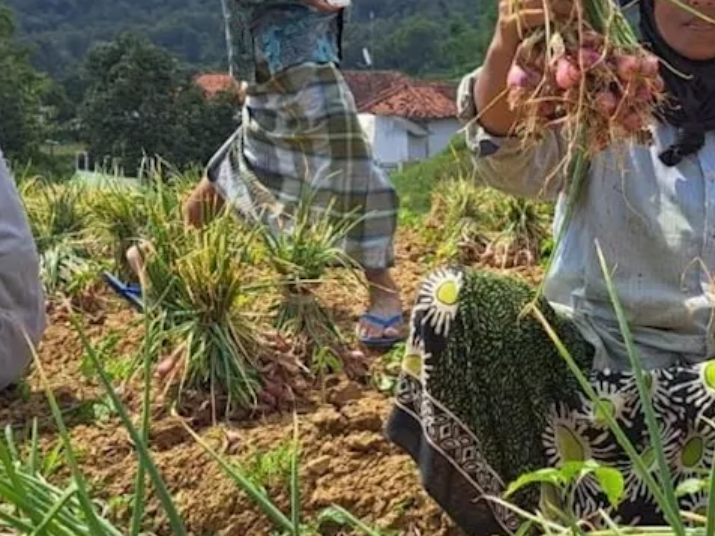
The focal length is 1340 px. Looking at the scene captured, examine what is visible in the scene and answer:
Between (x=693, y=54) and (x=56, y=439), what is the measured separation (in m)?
1.68

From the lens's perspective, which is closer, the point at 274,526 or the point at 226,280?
the point at 274,526

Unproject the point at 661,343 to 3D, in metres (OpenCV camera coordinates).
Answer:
(0.56, 0.14, 2.45)

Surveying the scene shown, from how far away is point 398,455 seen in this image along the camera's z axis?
9.33 ft

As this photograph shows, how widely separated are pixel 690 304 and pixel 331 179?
5.56 ft

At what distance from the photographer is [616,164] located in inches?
94.9

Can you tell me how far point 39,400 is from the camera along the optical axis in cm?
348

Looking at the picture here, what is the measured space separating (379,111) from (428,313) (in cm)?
3518

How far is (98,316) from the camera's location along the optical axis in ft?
14.3

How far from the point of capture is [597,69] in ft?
6.97

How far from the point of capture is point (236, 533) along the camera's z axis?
104 inches

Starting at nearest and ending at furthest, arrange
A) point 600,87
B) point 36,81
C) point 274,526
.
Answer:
point 600,87 < point 274,526 < point 36,81

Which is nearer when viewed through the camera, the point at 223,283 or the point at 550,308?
the point at 550,308

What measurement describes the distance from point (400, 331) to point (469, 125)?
1.31 m

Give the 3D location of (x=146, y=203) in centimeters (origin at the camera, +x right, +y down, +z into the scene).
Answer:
(-63, -20, 424)

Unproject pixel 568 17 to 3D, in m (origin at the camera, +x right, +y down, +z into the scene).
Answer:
(0.34, -0.41, 2.16)

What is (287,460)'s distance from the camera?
9.16 ft

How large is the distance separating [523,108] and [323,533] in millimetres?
871

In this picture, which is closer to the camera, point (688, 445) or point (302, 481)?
point (688, 445)

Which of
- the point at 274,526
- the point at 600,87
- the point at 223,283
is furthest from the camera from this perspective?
the point at 223,283

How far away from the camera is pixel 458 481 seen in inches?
95.4

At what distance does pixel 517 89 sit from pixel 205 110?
25513mm

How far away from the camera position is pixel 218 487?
2.77 meters
